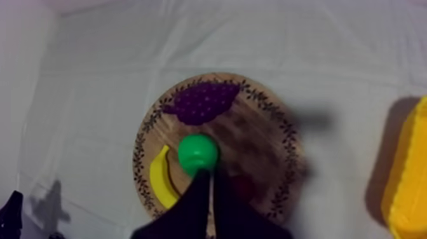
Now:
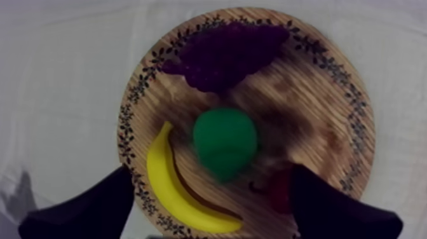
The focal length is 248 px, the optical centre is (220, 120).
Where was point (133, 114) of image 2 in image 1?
[145, 140]
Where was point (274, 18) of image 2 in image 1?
[234, 79]
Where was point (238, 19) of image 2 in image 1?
[212, 80]
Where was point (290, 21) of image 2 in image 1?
[244, 80]
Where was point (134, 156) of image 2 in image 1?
[143, 167]
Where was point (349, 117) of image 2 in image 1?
[283, 142]
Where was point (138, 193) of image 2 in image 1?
[142, 193]
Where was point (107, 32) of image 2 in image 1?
[131, 85]
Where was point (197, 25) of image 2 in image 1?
[188, 84]
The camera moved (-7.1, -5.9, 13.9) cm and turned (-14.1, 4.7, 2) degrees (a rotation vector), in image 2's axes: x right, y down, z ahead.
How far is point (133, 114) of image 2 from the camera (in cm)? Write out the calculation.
In image 1: (145, 140)
Lens distortion: too large to triangulate
Depth ≈ 29.0 cm
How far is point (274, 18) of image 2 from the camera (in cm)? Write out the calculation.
In image 1: (234, 79)
Lens distortion: too large to triangulate
Depth ≈ 24.5 cm
